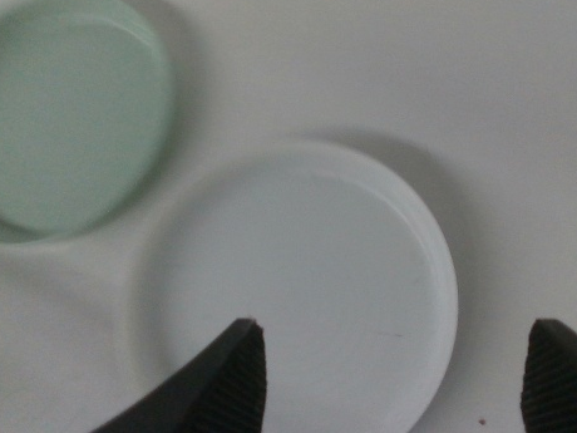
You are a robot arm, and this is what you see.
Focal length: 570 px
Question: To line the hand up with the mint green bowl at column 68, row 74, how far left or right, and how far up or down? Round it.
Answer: 22 cm left and 2 cm up, roughly.

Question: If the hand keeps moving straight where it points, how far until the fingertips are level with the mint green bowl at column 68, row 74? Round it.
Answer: It's 31 cm.

